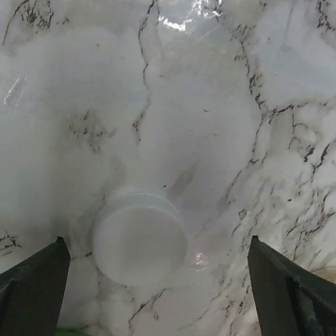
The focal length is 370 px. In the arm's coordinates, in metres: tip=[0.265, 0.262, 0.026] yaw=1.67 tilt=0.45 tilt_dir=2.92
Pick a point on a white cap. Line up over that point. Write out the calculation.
White cap: at (136, 238)
Spot straight below the gripper: (156, 248)
Offset right in the image ≈ -0.007 m
Offset up in the image ≈ 0.006 m
Image right, in the arm's axes = (cos(yaw), sin(yaw)) = (cos(1.67), sin(1.67)) = (-0.099, 0.995)
Image up, in the arm's axes = (-sin(yaw), cos(yaw)) = (-0.995, -0.099)
Move = offset right × image right + offset up × image up = -0.007 × (-0.099, 0.995) + 0.006 × (-0.995, -0.099) = (-0.005, -0.008) m
Target = tip + move = (0.265, 0.262) + (-0.005, -0.008) = (0.260, 0.254) m
Length of the move = √((-0.005)² + (-0.008)²) = 0.009 m
Lined up to begin with (within 0.02 m)? 0.009 < 0.02, so yes
